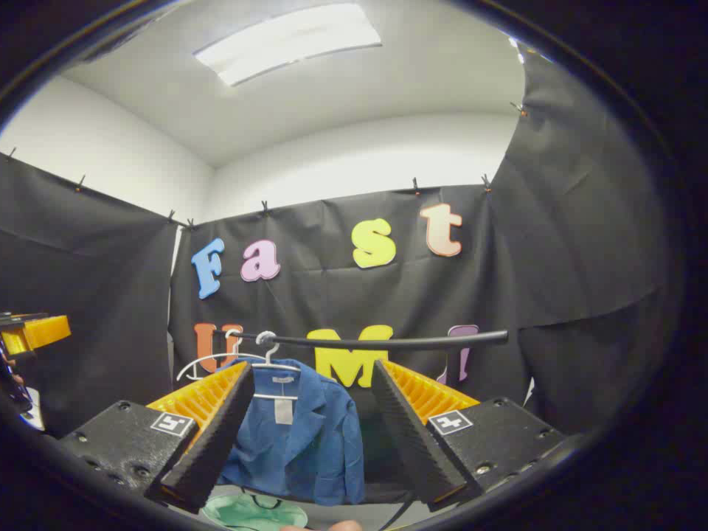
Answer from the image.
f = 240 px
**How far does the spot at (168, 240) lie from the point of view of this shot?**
40.6 in.

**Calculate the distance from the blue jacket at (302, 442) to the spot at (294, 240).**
37.3 in.

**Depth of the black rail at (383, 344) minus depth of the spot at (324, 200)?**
-33.9 in.

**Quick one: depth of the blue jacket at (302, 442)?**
15.1 in.

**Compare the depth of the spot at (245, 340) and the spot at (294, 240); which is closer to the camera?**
The spot at (245, 340).

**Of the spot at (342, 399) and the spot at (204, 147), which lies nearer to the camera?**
The spot at (342, 399).

